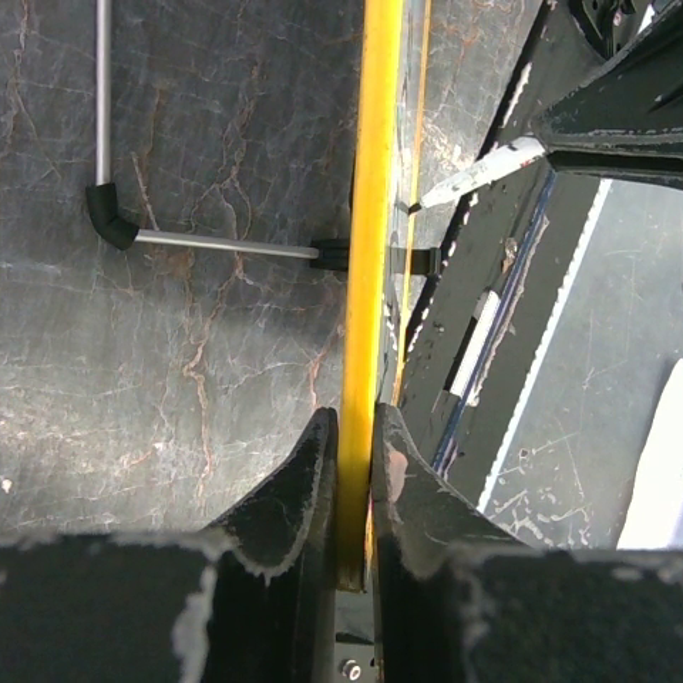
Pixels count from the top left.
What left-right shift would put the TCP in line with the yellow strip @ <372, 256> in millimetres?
right 4 millimetres
